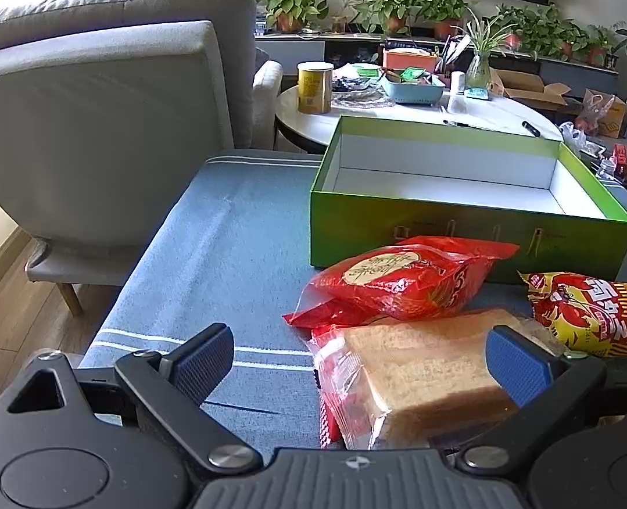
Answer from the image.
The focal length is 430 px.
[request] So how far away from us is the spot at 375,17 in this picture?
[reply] 223 centimeters.
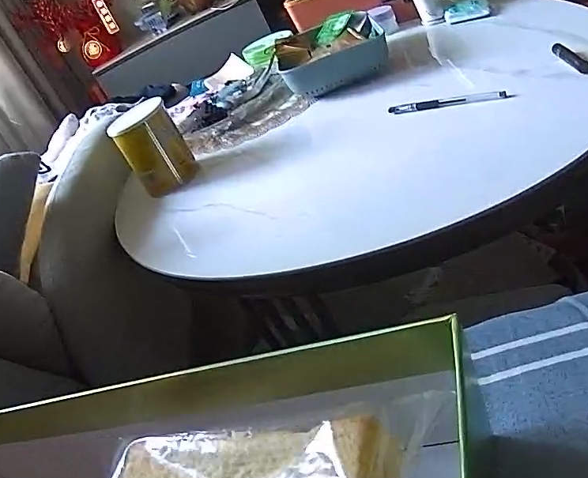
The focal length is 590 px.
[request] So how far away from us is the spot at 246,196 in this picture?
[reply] 69 centimeters.
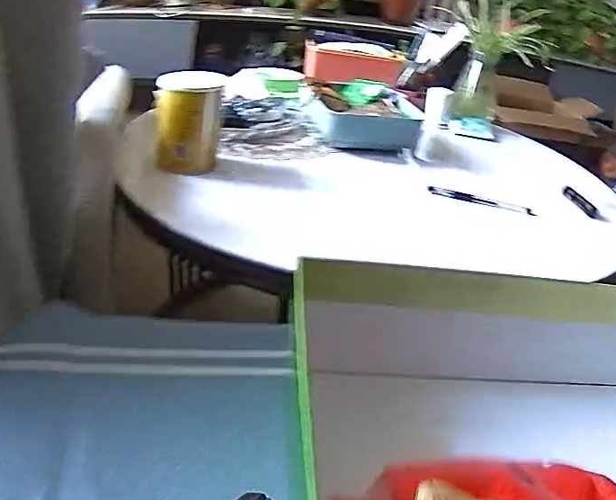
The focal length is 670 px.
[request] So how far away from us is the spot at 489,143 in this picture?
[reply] 113 centimeters.
